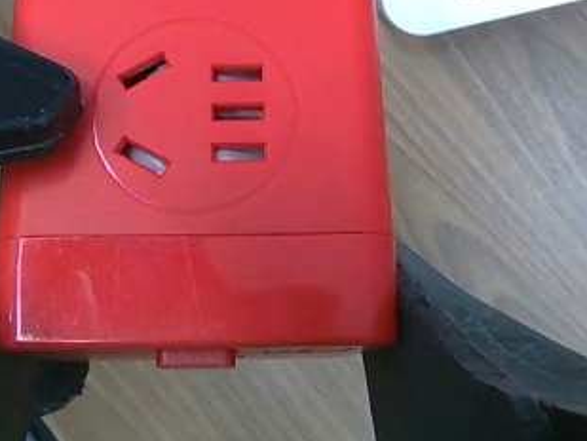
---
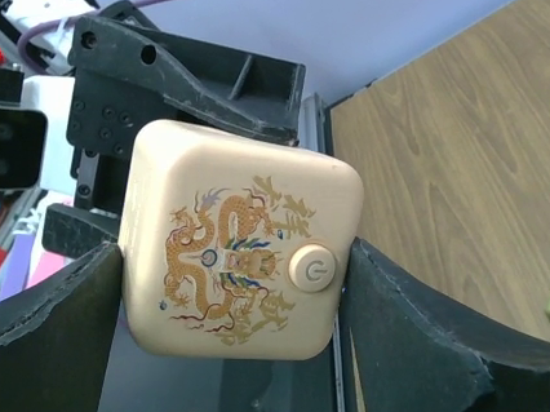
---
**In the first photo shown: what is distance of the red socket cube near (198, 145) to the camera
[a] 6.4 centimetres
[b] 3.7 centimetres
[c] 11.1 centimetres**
c

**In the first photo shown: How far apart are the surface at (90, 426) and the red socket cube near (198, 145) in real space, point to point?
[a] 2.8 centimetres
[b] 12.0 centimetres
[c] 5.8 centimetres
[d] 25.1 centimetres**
d

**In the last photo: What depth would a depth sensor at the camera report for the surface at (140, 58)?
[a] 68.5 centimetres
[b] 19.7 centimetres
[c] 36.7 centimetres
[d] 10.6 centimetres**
b

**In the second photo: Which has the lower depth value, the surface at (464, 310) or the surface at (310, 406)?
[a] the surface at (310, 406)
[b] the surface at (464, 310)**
b

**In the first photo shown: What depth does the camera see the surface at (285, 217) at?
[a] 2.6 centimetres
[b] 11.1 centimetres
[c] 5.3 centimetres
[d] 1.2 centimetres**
b

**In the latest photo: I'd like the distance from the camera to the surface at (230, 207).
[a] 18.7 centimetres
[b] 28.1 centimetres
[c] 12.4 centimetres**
c

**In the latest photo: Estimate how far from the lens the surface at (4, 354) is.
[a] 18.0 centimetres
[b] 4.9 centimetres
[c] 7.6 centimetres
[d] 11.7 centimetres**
c

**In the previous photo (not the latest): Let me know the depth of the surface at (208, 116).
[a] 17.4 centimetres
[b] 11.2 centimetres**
b

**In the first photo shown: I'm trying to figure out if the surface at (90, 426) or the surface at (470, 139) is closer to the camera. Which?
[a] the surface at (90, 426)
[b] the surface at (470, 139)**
b

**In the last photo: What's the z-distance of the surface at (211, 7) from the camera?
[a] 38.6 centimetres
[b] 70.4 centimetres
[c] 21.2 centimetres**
b

